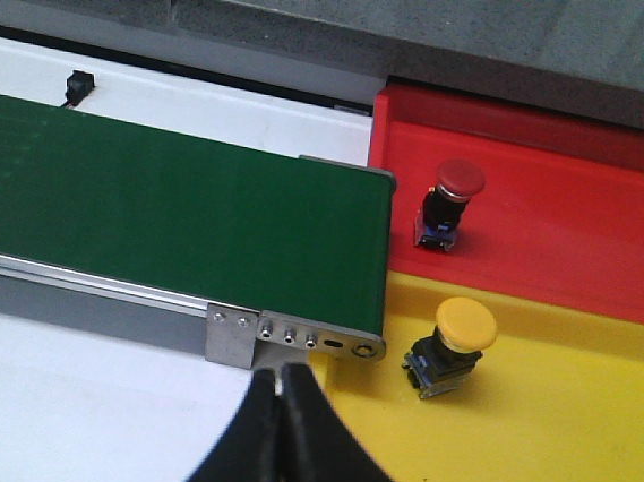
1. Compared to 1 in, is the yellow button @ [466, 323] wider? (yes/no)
Yes
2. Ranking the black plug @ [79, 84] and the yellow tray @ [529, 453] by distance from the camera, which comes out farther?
It's the black plug.
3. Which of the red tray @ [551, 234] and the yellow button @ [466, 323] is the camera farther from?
Looks like the red tray.
